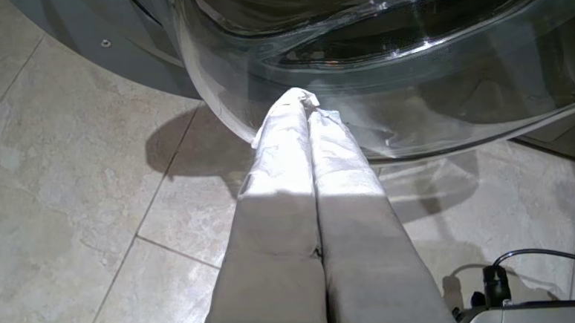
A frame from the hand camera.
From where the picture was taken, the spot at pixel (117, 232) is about 74.8 cm away.
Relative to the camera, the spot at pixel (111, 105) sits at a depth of 82.6 cm.
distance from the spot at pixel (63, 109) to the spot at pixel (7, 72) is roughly 13.7 cm
